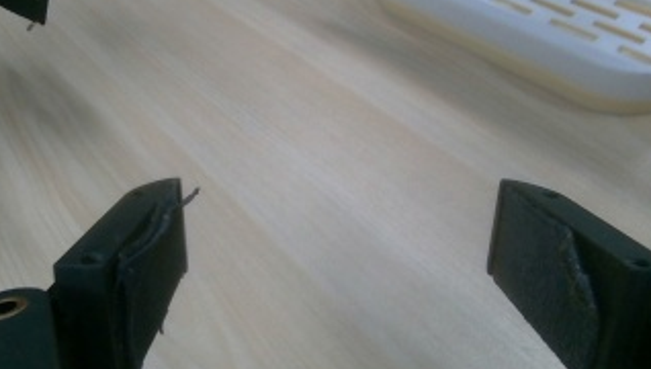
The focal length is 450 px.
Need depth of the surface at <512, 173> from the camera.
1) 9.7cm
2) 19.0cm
2
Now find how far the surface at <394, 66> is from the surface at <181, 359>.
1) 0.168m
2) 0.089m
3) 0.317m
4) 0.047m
1
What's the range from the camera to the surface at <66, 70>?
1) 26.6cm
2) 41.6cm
1
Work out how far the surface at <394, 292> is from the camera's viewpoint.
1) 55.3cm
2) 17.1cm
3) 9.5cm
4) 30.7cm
2
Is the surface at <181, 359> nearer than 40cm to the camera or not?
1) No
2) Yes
2
